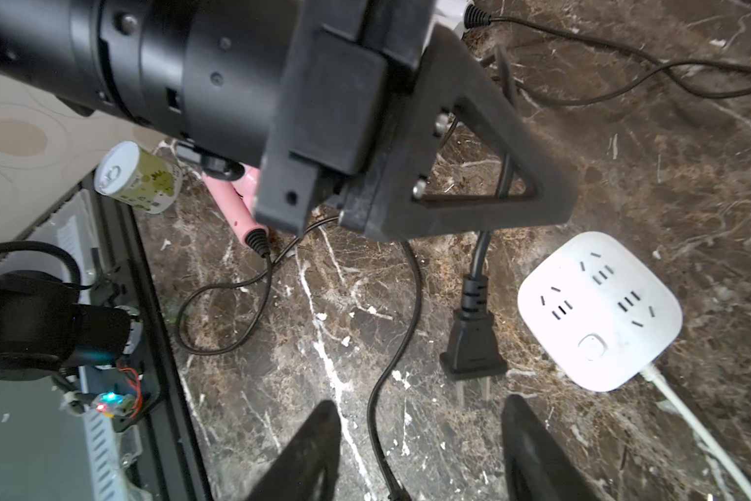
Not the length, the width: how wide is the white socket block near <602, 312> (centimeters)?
10.0 centimeters
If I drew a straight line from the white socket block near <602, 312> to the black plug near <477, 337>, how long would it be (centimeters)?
16.8 centimeters
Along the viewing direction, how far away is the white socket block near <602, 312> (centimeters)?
25.7 centimeters
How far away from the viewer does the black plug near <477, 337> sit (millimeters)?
139 millimeters
